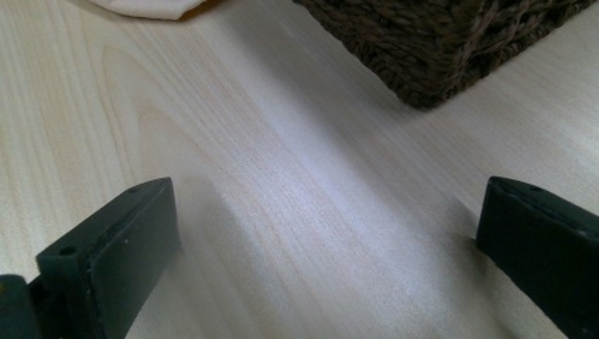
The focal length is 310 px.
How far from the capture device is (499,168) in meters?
0.103

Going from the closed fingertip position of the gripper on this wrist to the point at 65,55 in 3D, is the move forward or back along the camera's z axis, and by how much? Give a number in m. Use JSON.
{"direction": "forward", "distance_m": 0.020}

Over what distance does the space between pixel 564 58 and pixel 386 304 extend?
125 mm

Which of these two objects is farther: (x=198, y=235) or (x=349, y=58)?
(x=349, y=58)

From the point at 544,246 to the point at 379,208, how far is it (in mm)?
43

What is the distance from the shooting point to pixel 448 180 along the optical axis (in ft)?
0.334

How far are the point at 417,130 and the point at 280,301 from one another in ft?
0.245

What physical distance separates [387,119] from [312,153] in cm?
3.1

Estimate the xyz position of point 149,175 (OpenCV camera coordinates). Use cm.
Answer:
(-5.2, 0.2, 10.6)

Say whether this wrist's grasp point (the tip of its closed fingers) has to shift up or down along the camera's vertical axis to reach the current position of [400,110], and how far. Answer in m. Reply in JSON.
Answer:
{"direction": "up", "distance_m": 0.031}

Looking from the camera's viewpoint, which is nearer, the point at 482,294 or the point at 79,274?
the point at 79,274

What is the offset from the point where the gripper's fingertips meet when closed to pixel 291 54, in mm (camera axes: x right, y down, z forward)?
(-12, -57, 17)

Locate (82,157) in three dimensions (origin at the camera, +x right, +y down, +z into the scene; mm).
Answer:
(-77, -5, 109)

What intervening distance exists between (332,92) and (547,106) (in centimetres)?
8.1

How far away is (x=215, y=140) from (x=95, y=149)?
44 millimetres

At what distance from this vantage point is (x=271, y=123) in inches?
4.48

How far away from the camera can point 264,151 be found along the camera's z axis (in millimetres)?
108

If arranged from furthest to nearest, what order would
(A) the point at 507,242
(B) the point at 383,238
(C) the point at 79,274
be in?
(B) the point at 383,238, (A) the point at 507,242, (C) the point at 79,274

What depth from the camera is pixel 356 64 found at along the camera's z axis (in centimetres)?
12.6

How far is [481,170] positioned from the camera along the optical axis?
0.103 meters

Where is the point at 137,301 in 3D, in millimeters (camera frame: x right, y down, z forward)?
(-33, 27, 63)

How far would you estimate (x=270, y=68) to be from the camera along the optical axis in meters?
0.126

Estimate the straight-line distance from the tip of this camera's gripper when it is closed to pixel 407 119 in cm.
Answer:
4.2

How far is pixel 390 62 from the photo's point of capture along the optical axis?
113mm

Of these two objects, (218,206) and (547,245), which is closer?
(547,245)

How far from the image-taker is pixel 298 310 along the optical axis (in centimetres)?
8.5

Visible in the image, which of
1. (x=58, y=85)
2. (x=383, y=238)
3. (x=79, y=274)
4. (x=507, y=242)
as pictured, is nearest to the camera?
(x=79, y=274)
